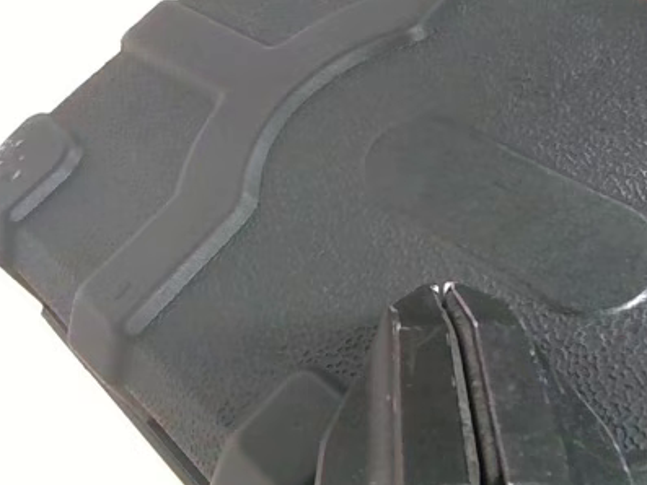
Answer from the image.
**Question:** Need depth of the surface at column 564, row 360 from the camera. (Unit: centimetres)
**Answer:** Approximately 9.9 centimetres

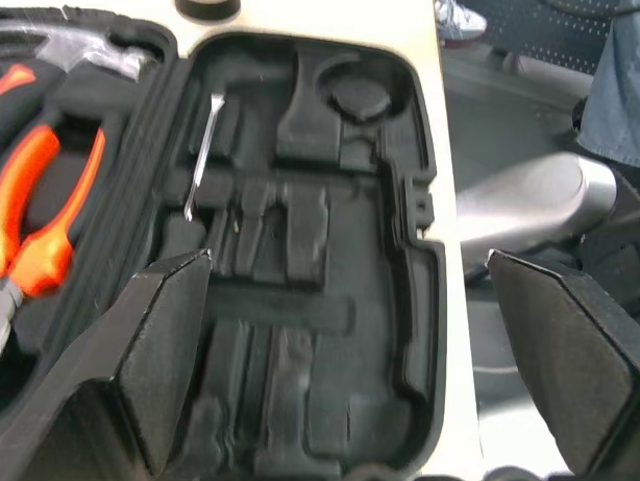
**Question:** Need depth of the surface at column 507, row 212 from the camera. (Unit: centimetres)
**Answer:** Approximately 42.6 centimetres

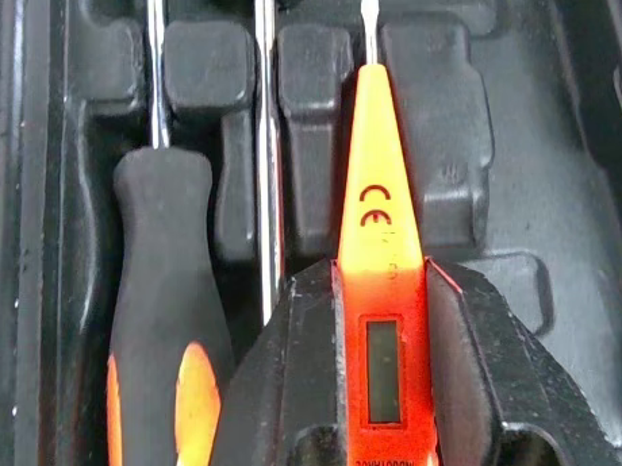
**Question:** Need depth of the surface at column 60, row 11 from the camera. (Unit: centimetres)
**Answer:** Approximately 11.2 centimetres

